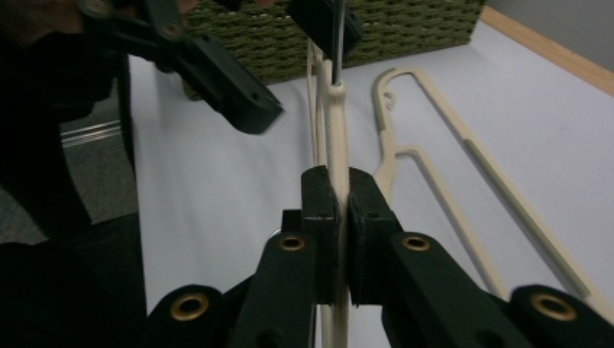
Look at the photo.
### What's farther from the viewpoint: the point at x=442, y=222 or the point at x=524, y=48? Answer in JSON.
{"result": "point at x=524, y=48"}

### Can you estimate how far the point at x=86, y=158 is from the point at x=275, y=248? I need it in inches. Answer in JSON.
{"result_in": 56.4}

### Taking 19 inches as the threshold, is the point at x=396, y=31 beyond it from the camera? Answer in JSON.
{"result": false}

